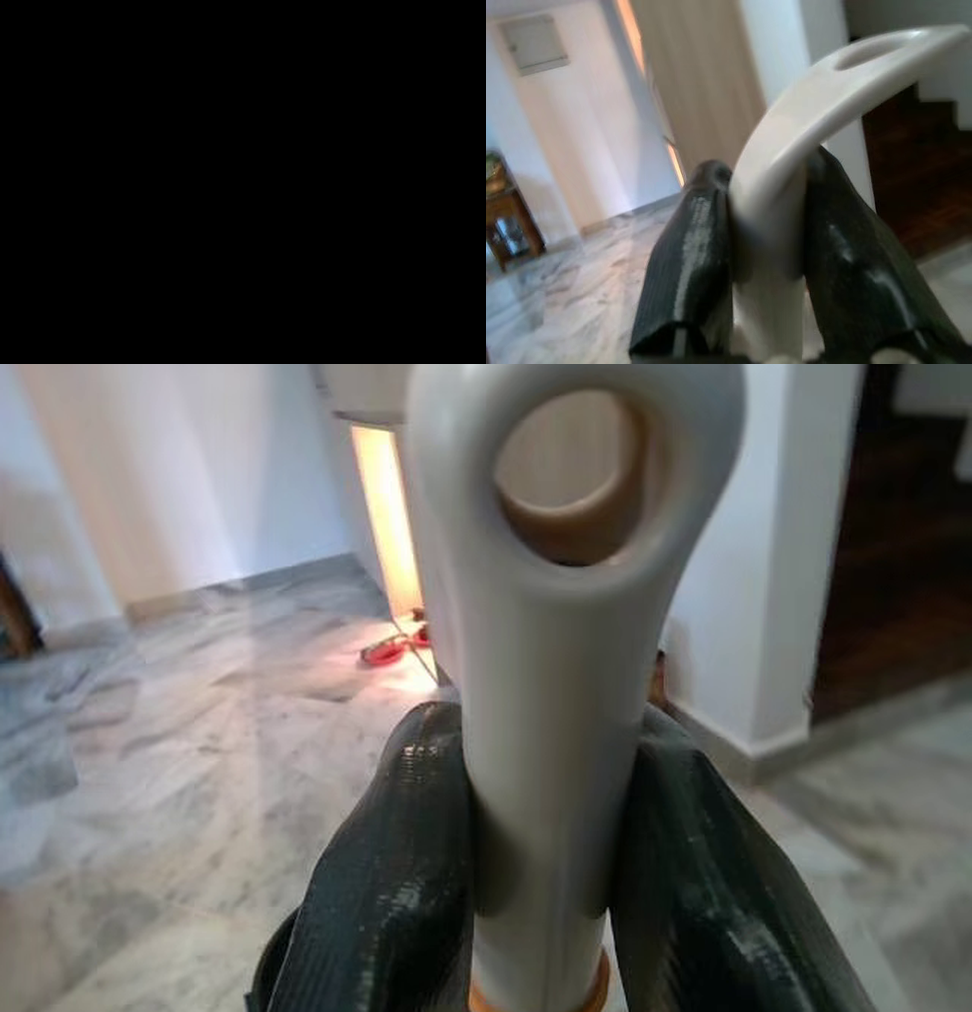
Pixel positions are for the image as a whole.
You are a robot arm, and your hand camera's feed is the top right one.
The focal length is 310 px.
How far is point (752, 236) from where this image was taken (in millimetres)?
69

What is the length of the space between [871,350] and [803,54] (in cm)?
95.2

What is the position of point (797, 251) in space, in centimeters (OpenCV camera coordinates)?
(1.6, 1.8, 7.3)

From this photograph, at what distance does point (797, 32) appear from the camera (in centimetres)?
92.1

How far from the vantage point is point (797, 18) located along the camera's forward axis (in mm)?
899

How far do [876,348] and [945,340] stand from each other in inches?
0.70

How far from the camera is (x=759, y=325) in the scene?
87mm

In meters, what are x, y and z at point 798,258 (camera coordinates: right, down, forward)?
(0.017, 0.020, 0.074)

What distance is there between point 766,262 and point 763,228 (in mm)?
10

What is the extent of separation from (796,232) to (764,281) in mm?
17

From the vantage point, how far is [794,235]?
0.230ft

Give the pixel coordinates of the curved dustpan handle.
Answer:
[820,114]

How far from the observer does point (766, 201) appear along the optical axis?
0.065m

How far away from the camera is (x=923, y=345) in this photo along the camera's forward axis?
8.2 cm

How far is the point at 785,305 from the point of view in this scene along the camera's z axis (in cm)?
8.3
